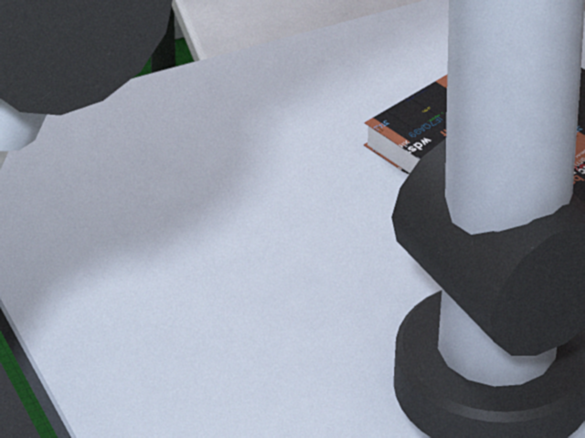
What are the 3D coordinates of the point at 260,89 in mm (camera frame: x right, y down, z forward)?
(-21, -85, 1528)

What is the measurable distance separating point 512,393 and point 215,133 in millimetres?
320

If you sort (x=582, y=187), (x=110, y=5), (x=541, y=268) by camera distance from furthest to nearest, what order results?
(x=582, y=187), (x=541, y=268), (x=110, y=5)

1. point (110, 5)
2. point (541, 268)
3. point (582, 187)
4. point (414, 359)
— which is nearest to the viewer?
point (110, 5)

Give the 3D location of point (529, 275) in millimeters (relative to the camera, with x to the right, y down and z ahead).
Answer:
(122, 29, 1194)

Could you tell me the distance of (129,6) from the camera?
92.1cm

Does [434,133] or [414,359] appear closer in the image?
[414,359]

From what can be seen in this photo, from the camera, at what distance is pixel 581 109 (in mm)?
1485

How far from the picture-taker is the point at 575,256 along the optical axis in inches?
47.47

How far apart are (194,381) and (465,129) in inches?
9.91

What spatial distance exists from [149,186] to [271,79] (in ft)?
0.44

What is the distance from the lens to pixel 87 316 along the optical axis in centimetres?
136.1

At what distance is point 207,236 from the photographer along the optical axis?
141.6cm

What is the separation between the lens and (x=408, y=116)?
147.7 centimetres

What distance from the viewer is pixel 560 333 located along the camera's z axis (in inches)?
48.77

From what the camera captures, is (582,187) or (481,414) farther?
(582,187)

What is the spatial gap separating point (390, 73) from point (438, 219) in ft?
1.09

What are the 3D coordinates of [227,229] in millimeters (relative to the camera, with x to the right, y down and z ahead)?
(-40, 6, 1421)

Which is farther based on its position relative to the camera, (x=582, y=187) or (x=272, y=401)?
(x=582, y=187)

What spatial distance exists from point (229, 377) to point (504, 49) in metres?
0.30

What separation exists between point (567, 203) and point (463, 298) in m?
0.07

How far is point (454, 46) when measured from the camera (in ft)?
3.75

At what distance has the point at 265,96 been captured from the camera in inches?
59.96
